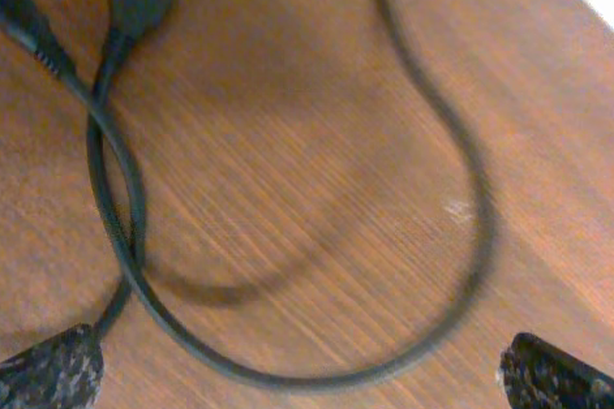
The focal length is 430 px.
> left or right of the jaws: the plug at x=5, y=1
Left.
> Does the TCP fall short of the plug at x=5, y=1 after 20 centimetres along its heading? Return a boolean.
False
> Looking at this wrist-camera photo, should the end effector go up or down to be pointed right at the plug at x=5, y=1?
Up.
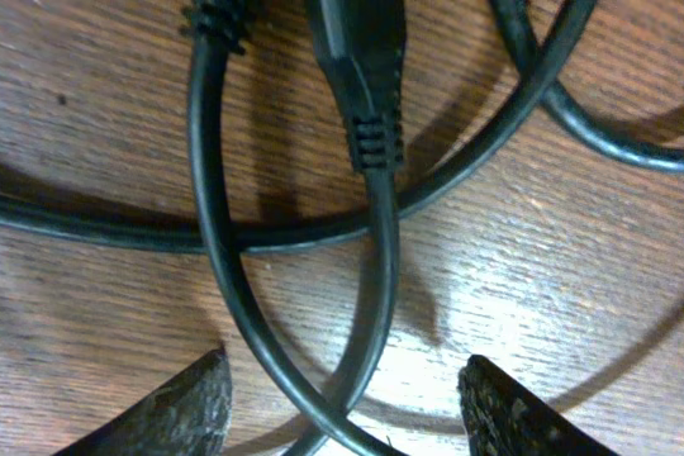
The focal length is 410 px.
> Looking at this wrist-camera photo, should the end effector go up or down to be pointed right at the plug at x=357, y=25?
Up.
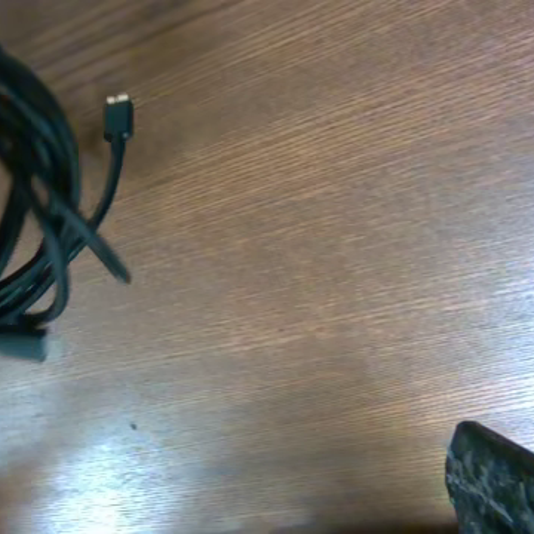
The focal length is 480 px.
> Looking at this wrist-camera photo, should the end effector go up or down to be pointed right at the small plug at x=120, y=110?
Up.
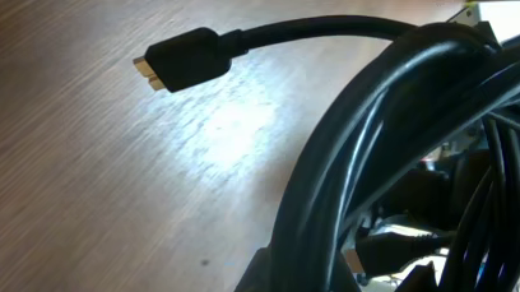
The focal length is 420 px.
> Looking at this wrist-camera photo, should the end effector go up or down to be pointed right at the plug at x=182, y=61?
Up.
